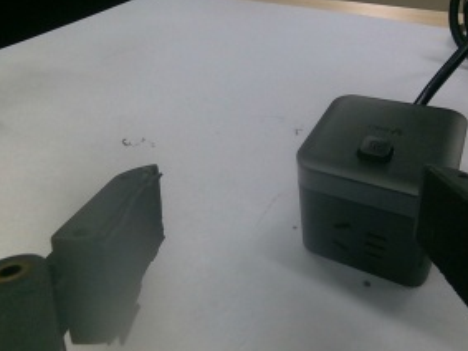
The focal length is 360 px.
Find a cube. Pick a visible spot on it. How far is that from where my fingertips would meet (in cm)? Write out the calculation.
Where the fingertips would meet: at (285, 184), depth ≈ 11.2 cm
Cube: at (382, 184), depth ≈ 12.9 cm
Ahead = object depth - fingertip depth = 12.9 - 11.2 = 1.7 cm
Right of the fingertips ≈ 3.6 cm
Down from the fingertips ≈ 0.1 cm
Distance = √(ahead² + right² + down²) = √(1.7² + 3.6² + 0.1²) = 4.0 cm
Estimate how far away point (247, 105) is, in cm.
29.2
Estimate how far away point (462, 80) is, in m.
0.277
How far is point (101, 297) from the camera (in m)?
0.066
